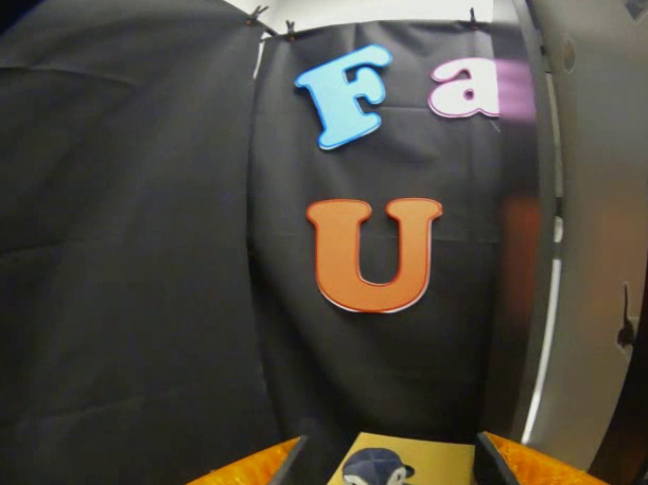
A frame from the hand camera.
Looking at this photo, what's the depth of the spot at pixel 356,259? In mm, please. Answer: 793
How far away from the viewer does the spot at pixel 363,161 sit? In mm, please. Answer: 790
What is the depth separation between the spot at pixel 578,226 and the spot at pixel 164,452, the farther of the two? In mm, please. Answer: 326
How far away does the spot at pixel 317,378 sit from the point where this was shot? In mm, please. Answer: 852
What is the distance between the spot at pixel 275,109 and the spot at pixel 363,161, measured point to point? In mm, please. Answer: 290
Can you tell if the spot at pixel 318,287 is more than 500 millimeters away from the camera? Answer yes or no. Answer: yes
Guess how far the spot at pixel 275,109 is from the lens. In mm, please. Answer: 826
